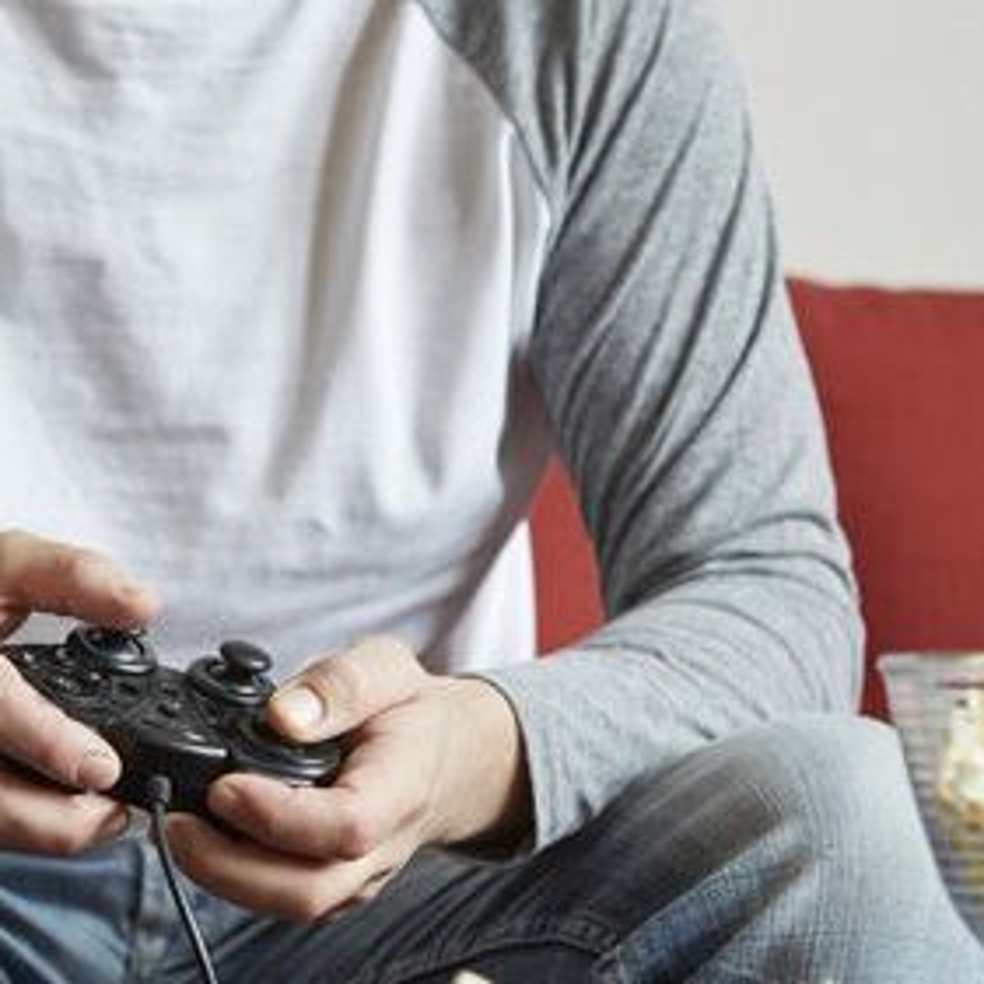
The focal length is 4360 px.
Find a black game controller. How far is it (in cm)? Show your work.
Position in the image: (173, 712)
Edge pixels: (5, 653), (334, 772)
Apparent size = sqrt((334 - 5)**2 + (772 - 653)**2) = 350 px
Physical size ~ 14.0 cm
Distance from the camera = focal length * physical size / apparent size = 4360 * 14.0 / 350 = 174.4 cm
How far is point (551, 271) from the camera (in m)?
2.293
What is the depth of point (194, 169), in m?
2.286
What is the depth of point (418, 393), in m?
2.276
